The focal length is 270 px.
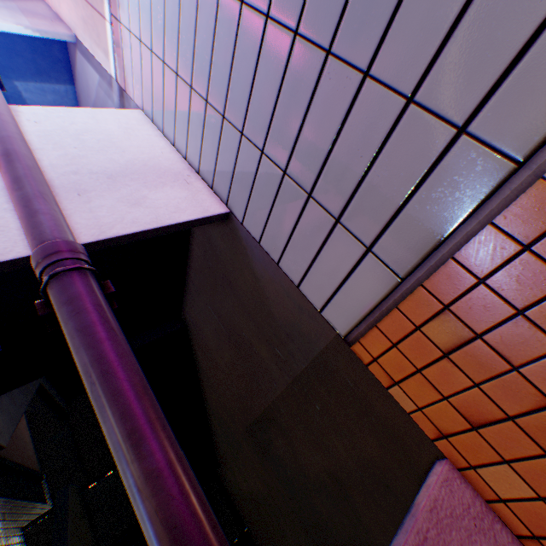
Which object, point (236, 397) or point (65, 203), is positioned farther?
point (236, 397)

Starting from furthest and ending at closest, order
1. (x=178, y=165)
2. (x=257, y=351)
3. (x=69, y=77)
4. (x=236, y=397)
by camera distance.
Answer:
(x=69, y=77), (x=236, y=397), (x=257, y=351), (x=178, y=165)

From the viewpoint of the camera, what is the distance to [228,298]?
3.33 m

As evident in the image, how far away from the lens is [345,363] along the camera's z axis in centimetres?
215

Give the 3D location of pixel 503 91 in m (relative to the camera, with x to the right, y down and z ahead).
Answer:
(0.87, -0.68, 1.03)

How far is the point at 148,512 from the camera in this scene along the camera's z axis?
88cm

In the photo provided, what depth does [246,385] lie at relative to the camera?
3748 mm

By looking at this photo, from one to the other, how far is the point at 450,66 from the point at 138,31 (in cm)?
329

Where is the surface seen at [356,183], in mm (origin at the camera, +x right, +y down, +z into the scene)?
(487, -522, 1600)

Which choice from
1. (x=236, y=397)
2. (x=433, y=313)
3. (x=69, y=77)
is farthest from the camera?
(x=69, y=77)

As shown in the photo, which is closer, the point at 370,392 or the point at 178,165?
the point at 370,392

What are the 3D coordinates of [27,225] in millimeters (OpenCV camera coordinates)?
(-1294, -250, 1440)

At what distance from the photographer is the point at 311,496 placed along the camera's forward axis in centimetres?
335

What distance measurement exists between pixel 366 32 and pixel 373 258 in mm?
1134

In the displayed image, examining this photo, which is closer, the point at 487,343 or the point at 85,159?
the point at 487,343

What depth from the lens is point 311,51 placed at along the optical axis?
1.54 m

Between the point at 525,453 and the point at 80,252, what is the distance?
249cm

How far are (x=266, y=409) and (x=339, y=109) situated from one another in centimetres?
336

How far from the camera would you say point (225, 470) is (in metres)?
6.24

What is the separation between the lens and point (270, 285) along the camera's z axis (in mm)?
2576

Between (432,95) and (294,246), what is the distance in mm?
1234

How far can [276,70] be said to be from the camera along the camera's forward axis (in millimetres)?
1760

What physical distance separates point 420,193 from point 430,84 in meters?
0.46
